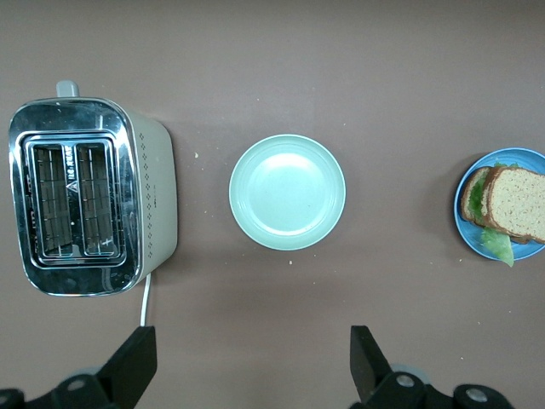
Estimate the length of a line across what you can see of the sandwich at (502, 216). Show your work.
Physical size: about 15.5 cm
Edge pixels: (502, 165), (502, 260)
Size in pixels = 260 - 165 = 95 px
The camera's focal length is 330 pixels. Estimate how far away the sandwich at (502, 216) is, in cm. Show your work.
Distance = focal length * physical size / size in pixels = 330 * 15.5 / 95 = 53.8 cm
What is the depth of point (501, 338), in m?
0.619
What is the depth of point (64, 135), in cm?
38.8
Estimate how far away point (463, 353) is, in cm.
62.1
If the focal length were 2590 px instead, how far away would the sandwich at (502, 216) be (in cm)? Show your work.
Distance = focal length * physical size / size in pixels = 2590 * 15.5 / 95 = 422.6 cm
